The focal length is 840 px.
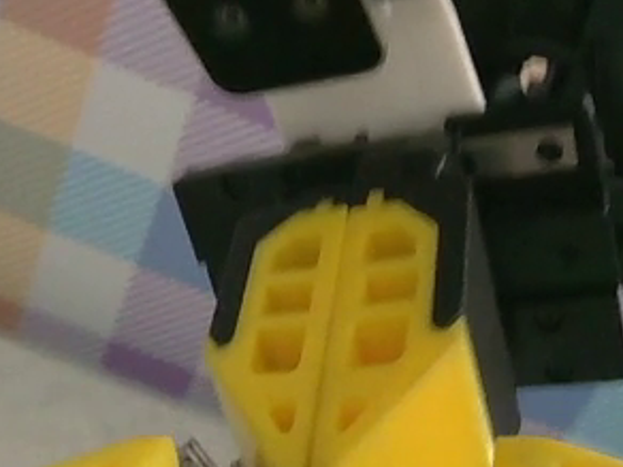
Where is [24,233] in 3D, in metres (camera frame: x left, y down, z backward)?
(0.263, -0.001, -0.776)

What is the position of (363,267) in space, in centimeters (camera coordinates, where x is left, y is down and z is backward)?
(-1.0, 0.6, -16.2)

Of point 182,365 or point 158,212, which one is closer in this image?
point 158,212

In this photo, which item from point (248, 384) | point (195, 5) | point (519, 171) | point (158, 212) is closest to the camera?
point (248, 384)

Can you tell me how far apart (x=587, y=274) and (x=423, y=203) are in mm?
51

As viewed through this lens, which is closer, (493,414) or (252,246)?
(493,414)

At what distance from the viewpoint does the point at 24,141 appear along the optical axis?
73.3 centimetres

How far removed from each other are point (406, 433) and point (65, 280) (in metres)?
0.700

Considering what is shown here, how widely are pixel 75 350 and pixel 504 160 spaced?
70.4 centimetres

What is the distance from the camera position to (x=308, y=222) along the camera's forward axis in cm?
17.7

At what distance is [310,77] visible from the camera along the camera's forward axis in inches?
7.24

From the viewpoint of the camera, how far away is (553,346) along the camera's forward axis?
200 millimetres

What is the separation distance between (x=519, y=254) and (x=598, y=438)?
2.231 ft

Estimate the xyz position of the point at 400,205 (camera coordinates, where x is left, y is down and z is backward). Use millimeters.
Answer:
(-18, -6, -172)

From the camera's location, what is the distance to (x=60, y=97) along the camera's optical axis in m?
0.709

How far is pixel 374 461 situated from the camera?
0.452ft

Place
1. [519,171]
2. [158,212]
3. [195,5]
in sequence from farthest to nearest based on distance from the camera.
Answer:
[158,212] > [519,171] > [195,5]

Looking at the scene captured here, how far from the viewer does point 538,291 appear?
19.9 cm

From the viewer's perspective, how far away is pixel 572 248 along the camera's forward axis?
19.3 cm

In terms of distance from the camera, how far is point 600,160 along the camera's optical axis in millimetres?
192

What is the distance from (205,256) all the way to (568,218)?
0.090m

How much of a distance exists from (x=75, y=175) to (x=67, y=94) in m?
0.075

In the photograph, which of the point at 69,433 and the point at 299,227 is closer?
the point at 299,227
